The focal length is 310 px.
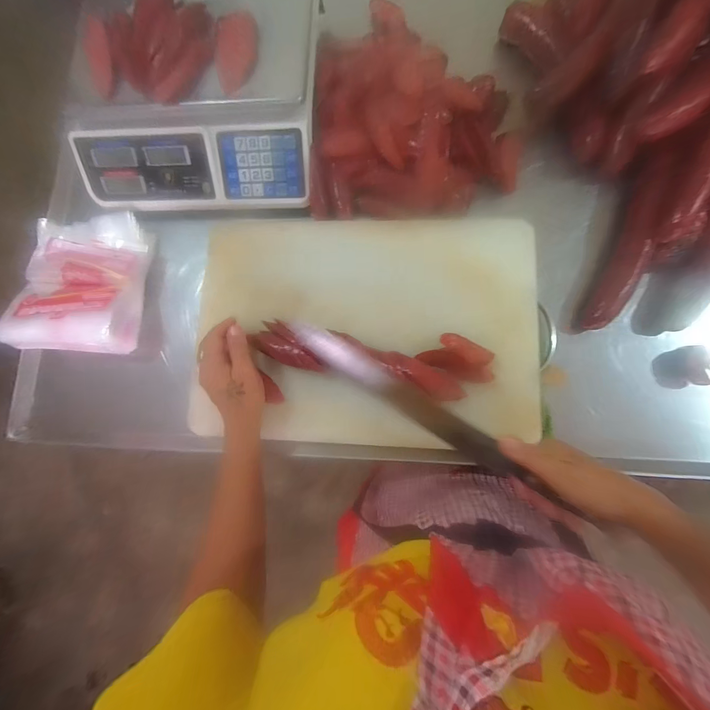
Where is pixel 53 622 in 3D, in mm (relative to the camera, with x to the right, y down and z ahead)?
(-1267, 1124, 1318)

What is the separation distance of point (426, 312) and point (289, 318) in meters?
0.178

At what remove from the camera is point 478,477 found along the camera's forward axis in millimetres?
426

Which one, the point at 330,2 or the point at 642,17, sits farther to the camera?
the point at 330,2

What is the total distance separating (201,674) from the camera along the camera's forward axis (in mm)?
210

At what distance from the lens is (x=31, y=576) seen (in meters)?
1.309

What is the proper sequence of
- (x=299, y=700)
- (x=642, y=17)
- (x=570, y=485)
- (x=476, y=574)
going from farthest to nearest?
(x=642, y=17) > (x=570, y=485) > (x=476, y=574) > (x=299, y=700)

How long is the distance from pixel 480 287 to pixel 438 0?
4.055ft

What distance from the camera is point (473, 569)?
0.236 meters

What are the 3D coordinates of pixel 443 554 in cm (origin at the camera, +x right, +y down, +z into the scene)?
(7.0, 15.9, 24.9)

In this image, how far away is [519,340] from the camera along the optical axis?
38.8 centimetres

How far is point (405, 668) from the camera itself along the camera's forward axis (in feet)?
0.543

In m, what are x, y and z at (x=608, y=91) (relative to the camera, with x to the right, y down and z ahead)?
(0.313, -0.324, 0.387)

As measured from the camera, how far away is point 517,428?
1.188 feet

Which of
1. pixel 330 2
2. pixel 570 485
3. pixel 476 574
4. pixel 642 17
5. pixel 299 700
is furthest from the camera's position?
pixel 330 2

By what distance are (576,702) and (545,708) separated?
0.015 metres

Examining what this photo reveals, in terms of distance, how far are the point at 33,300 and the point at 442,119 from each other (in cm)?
60.2

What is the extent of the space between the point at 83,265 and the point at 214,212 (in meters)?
0.197

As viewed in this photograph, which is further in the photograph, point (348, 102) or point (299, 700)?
point (348, 102)

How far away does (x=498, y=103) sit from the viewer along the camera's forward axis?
45.7 cm

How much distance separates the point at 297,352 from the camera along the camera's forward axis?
378 mm

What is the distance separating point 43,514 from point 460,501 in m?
1.871

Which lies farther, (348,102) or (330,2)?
(330,2)
